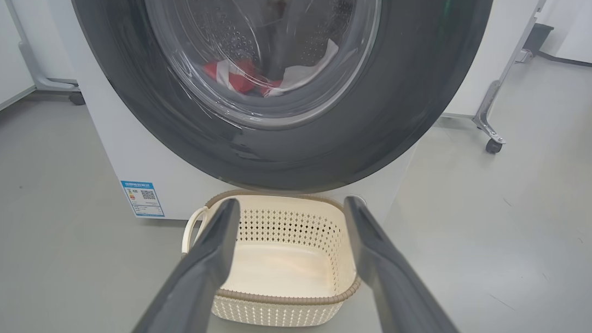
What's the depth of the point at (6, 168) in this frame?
28 in

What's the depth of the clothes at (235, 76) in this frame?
18 in

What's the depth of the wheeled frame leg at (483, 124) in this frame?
43 in

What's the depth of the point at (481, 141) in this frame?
44 in

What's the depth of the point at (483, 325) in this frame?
19 in

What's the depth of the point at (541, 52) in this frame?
101 in

